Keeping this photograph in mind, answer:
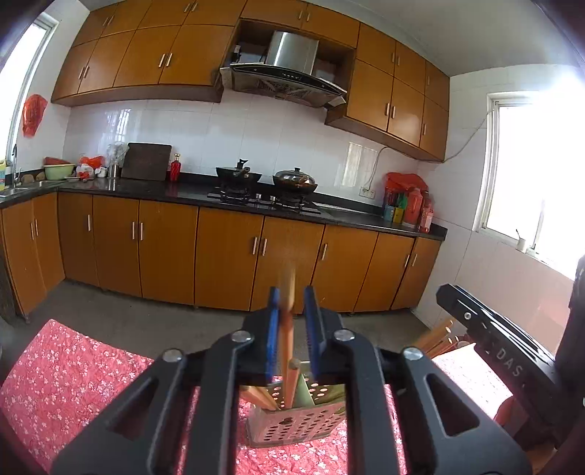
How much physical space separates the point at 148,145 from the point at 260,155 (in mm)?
935

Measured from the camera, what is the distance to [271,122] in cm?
163.8

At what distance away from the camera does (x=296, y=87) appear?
1303 millimetres

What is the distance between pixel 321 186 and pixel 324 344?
1893 millimetres

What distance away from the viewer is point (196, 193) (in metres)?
1.316

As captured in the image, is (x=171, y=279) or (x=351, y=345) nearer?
(x=351, y=345)

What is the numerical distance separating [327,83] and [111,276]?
1.940 meters

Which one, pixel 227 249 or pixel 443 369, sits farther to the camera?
pixel 227 249

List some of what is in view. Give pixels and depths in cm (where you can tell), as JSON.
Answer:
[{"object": "kitchen counter", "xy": [246, 208], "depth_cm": 124.6}, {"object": "blurred wooden chopstick", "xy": [287, 344]}, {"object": "red floral tablecloth", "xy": [69, 387]}, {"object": "perforated metal utensil holder", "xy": [296, 420], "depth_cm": 19.1}]

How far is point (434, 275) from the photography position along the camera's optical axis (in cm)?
173.7

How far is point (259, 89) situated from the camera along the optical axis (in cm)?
140.8

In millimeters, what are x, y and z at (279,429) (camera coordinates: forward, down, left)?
(198, 229, 15)

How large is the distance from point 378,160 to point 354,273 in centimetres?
112.3

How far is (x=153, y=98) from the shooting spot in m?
1.323

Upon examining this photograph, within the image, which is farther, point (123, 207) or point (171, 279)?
point (171, 279)

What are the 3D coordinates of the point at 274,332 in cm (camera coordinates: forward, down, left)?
(8.3, 3.7, 0.7)

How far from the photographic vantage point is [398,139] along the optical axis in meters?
1.556

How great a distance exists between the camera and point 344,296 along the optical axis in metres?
1.605
